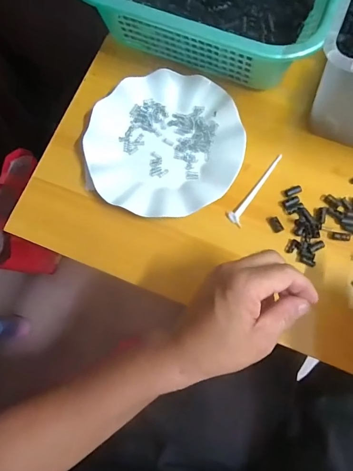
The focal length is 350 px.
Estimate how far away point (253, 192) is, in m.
0.414
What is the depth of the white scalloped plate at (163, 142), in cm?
42.5
